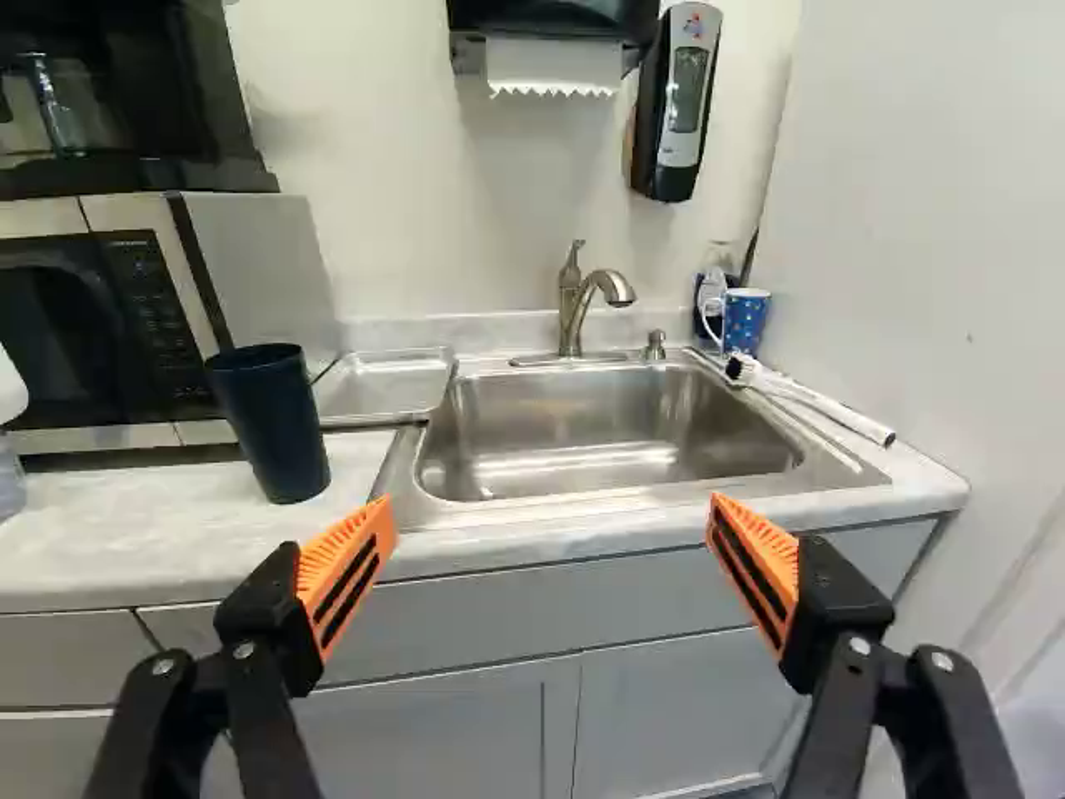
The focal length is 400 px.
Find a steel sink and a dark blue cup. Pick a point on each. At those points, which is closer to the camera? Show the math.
Steel sink: pixel (608, 436), depth ~ 88.6 cm
Dark blue cup: pixel (270, 425), depth ~ 41.0 cm
Compare the depths: 41.0 < 88.6
Closer to the camera: dark blue cup
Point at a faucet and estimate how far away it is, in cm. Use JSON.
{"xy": [578, 307], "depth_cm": 77.0}
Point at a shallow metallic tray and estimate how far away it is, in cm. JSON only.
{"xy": [385, 388], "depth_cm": 73.9}
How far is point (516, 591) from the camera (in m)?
0.437
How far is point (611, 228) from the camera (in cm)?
86.6
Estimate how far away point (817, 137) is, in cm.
67.8
